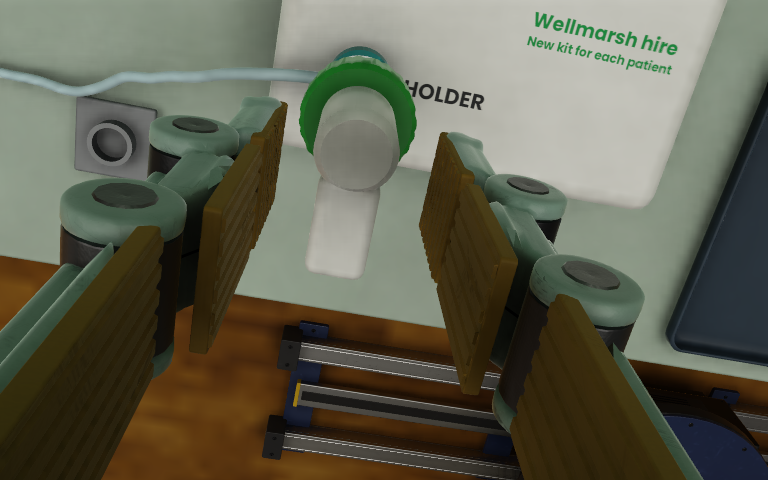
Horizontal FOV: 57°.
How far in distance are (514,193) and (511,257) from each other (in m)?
0.04

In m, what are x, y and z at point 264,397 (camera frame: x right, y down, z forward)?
(-0.254, 0.335, 1.502)

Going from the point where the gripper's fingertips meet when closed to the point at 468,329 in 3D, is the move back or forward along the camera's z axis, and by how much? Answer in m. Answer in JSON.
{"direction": "back", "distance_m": 0.053}

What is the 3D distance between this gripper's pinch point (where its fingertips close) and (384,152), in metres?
0.04

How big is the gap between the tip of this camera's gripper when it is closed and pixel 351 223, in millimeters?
47

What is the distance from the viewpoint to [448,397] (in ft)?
4.96

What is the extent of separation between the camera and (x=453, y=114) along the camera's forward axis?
0.37m

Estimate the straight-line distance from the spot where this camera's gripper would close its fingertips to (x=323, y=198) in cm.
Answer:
4.4

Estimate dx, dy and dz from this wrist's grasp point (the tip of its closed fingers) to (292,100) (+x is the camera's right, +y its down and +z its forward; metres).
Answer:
(-0.039, -0.058, 0.163)

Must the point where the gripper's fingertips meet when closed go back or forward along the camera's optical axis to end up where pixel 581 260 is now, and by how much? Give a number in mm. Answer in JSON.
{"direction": "back", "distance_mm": 61}

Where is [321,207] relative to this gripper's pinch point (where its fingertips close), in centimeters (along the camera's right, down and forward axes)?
(-1.3, 0.2, 4.4)

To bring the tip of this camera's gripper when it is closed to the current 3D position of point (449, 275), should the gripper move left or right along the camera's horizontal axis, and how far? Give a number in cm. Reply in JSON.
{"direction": "right", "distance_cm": 2.5}

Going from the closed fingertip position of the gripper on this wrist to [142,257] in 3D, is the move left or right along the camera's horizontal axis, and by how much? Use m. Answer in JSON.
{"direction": "left", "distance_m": 0.029}

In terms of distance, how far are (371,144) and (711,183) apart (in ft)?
1.10

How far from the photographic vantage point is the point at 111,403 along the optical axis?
0.10 metres

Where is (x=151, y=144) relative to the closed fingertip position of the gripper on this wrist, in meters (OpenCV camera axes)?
(-0.046, -0.009, -0.034)

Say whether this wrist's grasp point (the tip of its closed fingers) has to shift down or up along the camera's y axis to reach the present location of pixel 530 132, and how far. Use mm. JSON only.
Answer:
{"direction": "up", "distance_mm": 43}

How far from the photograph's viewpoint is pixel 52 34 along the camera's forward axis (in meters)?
0.43

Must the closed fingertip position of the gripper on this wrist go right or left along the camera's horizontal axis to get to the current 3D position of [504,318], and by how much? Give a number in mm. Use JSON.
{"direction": "right", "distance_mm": 34}

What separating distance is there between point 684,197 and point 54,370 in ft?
1.55
